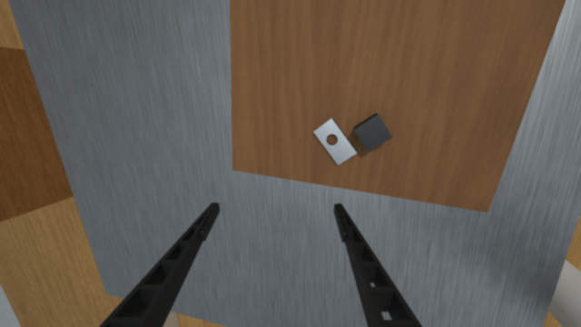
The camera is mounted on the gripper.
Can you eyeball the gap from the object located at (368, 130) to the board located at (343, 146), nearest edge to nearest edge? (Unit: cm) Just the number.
1.7

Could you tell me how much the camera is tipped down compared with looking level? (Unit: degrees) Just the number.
67

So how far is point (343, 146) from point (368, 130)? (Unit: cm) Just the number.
5.1

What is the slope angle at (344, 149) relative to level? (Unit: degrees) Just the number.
0

